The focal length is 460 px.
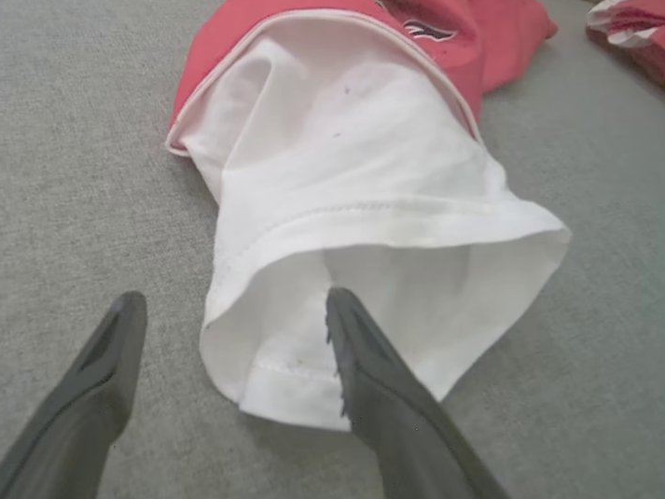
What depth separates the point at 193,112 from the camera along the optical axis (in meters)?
0.14

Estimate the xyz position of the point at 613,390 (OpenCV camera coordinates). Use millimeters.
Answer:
(94, 48, 178)

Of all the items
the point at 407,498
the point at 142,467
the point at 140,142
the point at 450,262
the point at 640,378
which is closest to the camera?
the point at 407,498

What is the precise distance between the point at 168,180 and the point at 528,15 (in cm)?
24.9

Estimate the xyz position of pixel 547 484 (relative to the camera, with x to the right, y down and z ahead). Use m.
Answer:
(0.061, 0.068, 0.149)

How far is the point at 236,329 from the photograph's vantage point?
0.370 feet

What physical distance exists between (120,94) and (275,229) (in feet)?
0.37

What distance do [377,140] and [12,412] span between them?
4.74 inches

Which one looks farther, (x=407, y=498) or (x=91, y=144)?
(x=91, y=144)

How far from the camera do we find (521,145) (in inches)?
9.82

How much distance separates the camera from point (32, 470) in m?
0.06

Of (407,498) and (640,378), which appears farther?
(640,378)

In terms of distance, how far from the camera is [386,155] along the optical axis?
0.13 metres

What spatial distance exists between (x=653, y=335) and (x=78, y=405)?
8.25 inches

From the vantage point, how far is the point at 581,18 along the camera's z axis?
46.9 centimetres

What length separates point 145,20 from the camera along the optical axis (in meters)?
0.23

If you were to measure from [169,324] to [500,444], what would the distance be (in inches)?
4.06

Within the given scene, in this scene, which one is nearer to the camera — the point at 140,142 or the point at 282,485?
the point at 282,485

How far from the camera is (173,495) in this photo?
0.10 m

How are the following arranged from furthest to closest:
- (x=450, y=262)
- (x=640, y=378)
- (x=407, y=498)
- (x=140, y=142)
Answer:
(x=640, y=378) → (x=140, y=142) → (x=450, y=262) → (x=407, y=498)

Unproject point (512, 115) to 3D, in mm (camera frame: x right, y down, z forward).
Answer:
(95, -73, 266)

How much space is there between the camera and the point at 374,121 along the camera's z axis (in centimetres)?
13.8

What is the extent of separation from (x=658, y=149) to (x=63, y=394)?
0.34 meters
